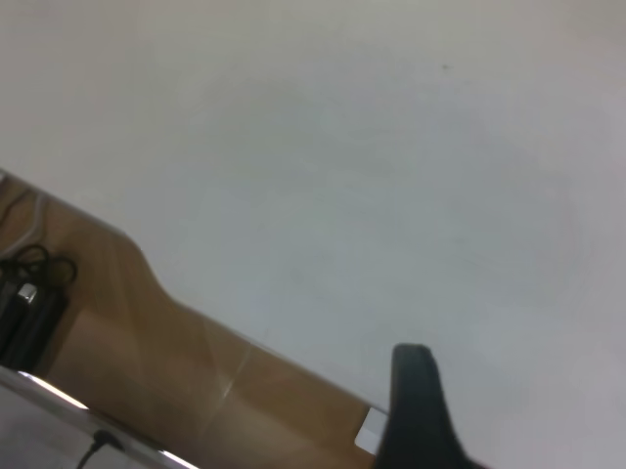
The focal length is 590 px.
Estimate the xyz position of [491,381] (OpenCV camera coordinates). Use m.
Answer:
(0.124, 0.096, 0.403)

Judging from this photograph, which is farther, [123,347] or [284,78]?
[123,347]

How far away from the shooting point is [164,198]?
0.432 metres

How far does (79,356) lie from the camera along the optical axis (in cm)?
119.9

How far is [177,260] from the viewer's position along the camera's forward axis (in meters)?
0.419

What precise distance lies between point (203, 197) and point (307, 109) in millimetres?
106

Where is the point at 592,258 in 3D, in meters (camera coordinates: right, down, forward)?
(0.205, 0.014, 0.432)

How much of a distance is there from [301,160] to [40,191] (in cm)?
19.0

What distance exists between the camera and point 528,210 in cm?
44.1

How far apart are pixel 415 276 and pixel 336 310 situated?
0.061 meters

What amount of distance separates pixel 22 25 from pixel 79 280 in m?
0.844

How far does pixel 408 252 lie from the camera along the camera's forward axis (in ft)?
1.403

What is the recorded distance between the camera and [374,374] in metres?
0.401

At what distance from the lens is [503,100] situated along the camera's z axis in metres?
0.468

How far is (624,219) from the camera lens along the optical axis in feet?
1.450

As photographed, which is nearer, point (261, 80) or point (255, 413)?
point (261, 80)

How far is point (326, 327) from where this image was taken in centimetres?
40.9

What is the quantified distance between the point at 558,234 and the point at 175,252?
276 millimetres

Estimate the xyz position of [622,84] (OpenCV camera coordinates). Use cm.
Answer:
(25.0, -12.3, 47.6)

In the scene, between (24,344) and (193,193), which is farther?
(24,344)

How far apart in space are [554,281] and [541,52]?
19.1 centimetres
